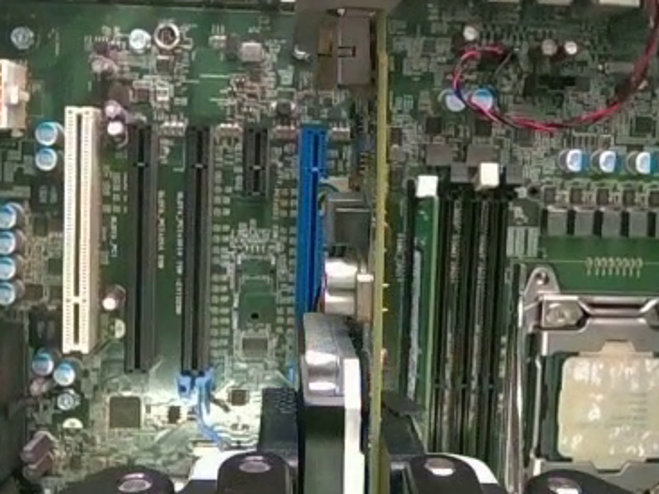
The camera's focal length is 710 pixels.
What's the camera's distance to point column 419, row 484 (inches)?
4.2
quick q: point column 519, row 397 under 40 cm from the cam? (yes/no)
yes
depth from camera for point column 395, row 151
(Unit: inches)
10.2
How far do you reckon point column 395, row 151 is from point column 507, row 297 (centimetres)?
6.9
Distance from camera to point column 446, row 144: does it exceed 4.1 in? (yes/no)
yes
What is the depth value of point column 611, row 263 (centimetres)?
27.0
